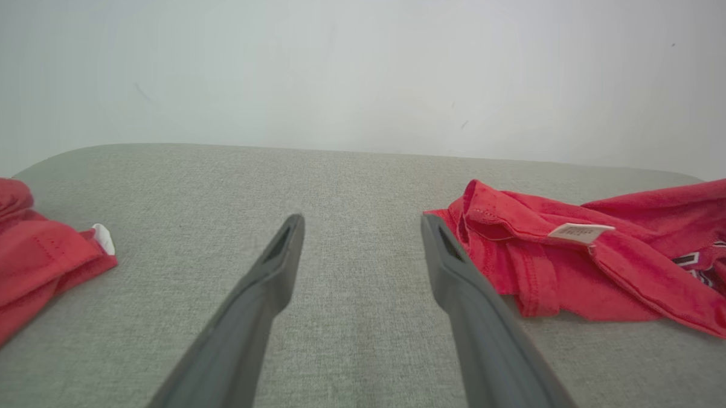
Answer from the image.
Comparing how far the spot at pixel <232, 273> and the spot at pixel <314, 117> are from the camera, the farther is the spot at pixel <314, 117>.
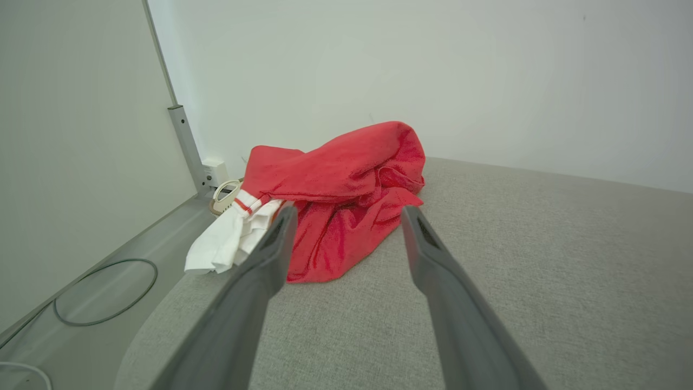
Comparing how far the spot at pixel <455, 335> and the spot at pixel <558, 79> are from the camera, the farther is the spot at pixel <558, 79>.
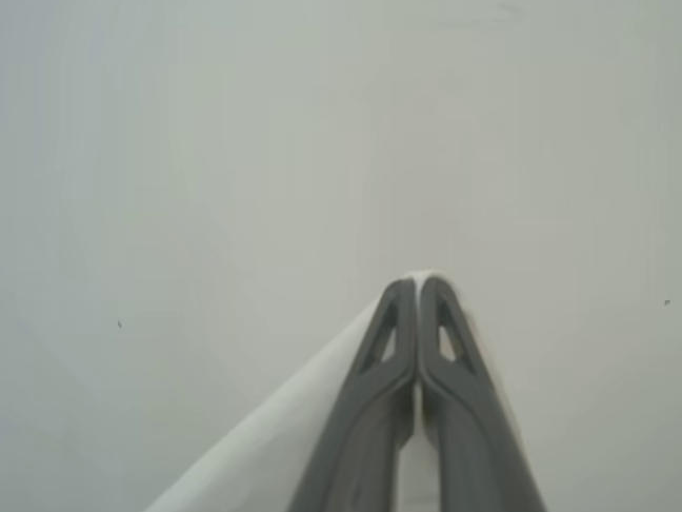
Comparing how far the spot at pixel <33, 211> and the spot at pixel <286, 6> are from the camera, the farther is the spot at pixel <33, 211>.
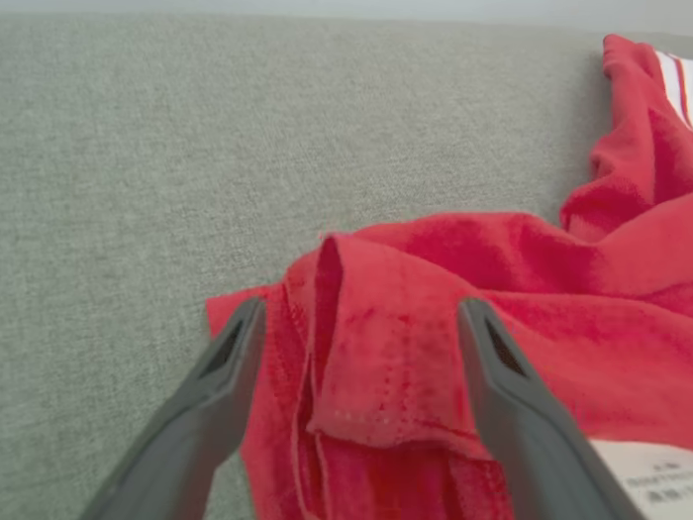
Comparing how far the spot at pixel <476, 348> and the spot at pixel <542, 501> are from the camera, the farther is the spot at pixel <476, 348>.
